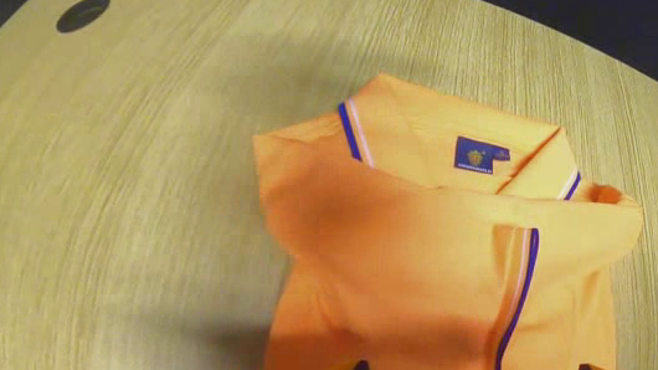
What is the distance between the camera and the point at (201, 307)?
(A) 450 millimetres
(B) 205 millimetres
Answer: B
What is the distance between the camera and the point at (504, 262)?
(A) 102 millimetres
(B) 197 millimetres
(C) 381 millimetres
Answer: B
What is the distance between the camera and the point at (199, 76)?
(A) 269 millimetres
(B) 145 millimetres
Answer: A
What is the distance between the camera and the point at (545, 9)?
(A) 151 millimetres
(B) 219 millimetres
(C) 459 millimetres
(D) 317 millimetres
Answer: D
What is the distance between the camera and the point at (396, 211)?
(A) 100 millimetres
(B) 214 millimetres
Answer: B
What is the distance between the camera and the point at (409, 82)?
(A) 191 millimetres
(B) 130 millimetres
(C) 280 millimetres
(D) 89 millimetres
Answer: C
